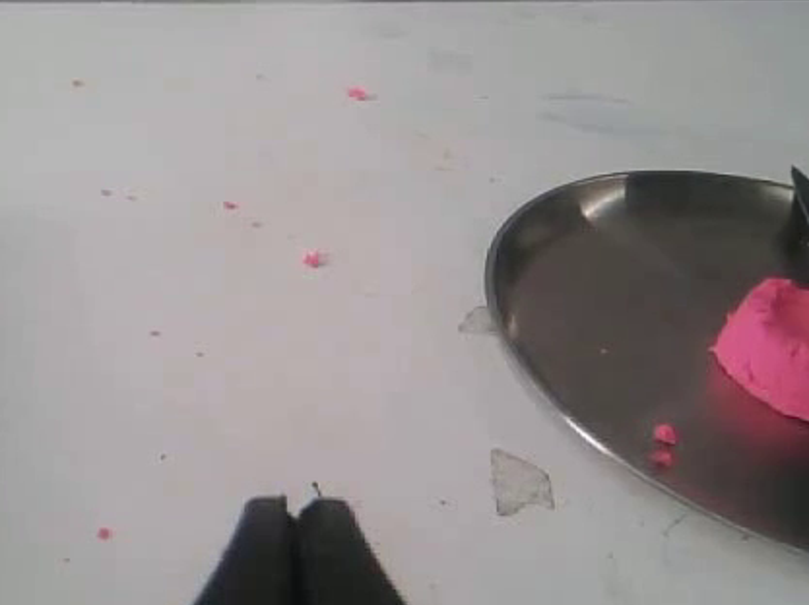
Euclidean distance, fingertips → the pink dough at (802, 348), in cm? 32.5 centimeters
How far are the tips of the gripper jaws from the steel plate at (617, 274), in cm? 36.5 centimeters
